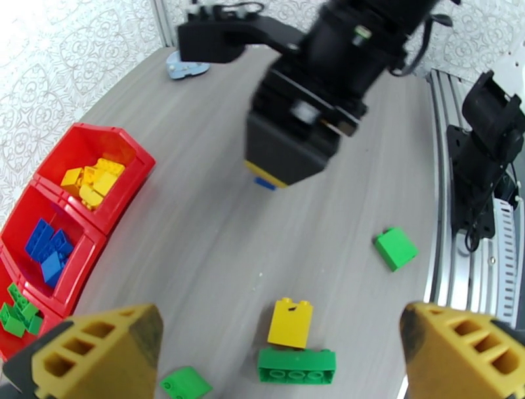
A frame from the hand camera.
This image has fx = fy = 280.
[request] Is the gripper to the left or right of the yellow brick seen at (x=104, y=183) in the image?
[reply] right
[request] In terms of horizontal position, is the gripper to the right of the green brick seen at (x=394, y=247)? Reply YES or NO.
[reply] NO
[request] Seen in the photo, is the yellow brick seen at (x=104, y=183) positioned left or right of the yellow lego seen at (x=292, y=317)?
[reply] left
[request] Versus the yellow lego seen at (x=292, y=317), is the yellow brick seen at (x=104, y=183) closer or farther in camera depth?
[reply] farther
